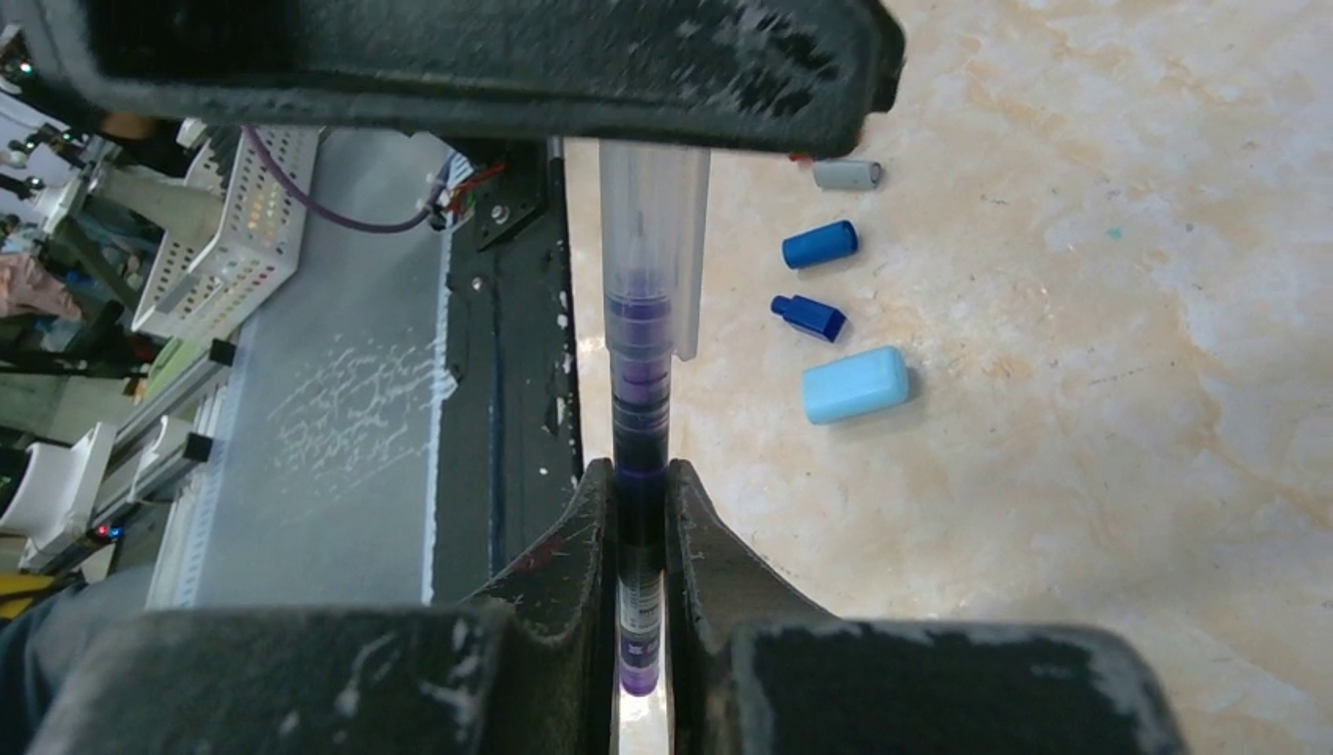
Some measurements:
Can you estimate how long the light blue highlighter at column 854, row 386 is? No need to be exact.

41 millimeters.

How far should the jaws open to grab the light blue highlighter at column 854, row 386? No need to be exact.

23 millimeters.

